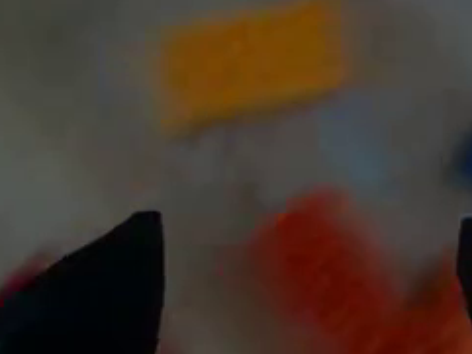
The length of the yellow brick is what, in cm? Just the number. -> 6.2
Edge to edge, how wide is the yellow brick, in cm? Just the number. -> 3.3
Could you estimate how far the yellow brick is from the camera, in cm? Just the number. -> 21.2
